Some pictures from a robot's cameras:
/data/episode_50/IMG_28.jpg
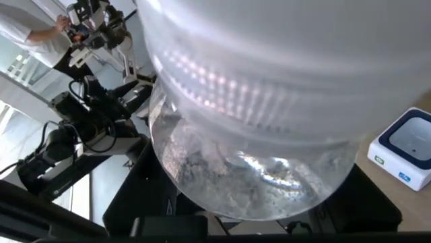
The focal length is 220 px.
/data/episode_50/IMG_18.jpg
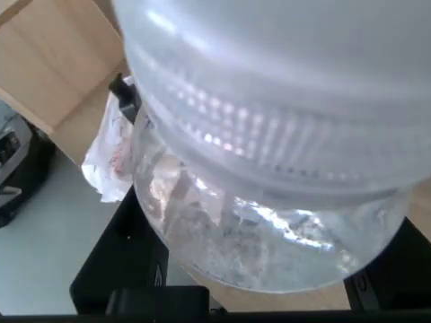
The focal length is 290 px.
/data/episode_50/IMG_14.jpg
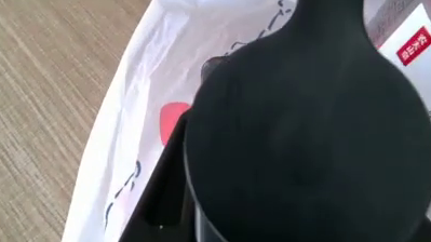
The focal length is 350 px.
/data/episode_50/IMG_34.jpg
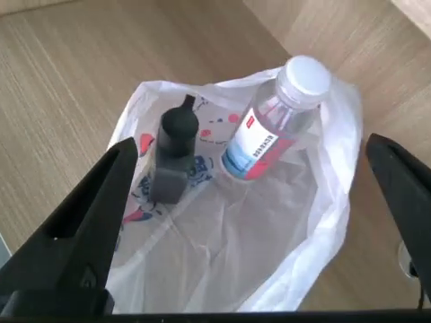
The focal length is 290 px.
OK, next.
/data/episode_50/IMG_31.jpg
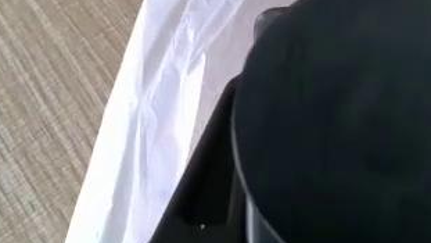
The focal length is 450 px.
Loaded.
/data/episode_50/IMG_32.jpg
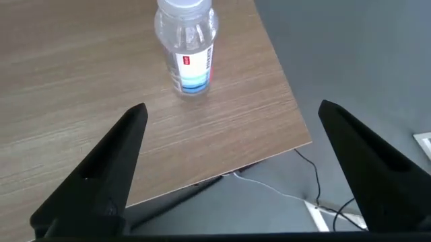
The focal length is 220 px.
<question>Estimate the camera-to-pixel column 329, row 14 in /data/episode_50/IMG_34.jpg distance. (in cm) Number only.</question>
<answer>37.6</answer>
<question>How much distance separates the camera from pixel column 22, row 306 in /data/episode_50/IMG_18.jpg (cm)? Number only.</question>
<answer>140.5</answer>
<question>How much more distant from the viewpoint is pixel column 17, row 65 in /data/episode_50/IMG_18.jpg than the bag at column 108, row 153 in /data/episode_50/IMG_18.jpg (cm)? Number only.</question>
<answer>12.6</answer>
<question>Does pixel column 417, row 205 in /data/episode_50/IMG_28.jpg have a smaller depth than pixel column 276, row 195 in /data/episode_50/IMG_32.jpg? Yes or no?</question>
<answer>Yes</answer>
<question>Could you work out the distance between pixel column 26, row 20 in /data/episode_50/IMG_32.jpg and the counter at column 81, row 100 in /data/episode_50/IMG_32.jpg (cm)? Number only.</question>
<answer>17.1</answer>
